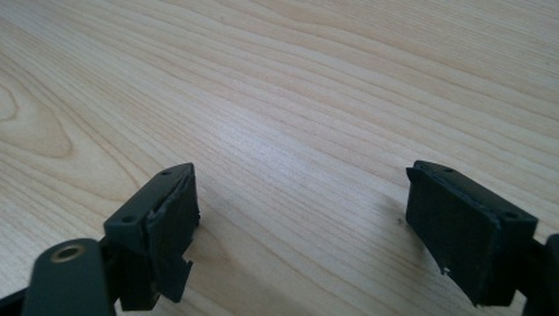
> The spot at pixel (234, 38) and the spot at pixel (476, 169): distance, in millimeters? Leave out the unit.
128
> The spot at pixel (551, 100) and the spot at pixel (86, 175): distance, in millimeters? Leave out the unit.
203
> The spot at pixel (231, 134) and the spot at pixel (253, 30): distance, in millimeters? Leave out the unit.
68
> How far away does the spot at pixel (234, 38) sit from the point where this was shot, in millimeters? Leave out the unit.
151
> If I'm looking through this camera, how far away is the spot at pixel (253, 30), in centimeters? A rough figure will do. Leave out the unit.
15
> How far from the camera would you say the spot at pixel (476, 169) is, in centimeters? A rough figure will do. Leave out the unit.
11
